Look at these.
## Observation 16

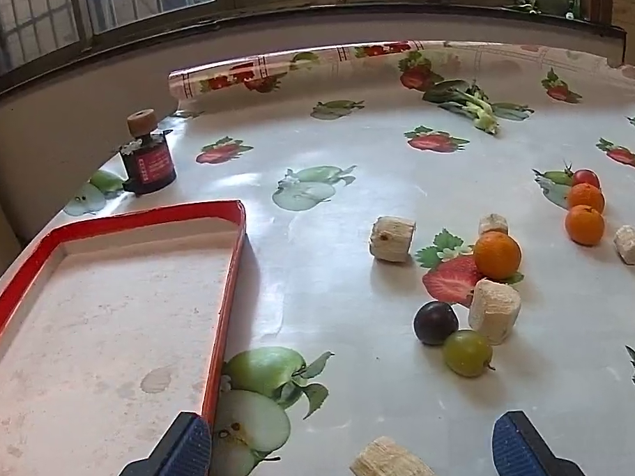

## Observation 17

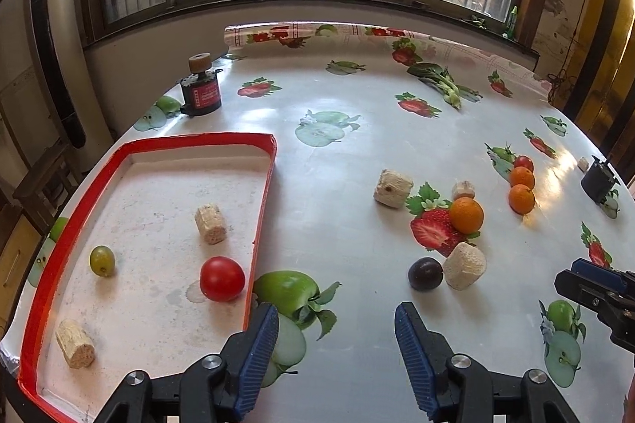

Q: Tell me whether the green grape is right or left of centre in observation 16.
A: right
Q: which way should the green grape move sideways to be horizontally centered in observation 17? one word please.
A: right
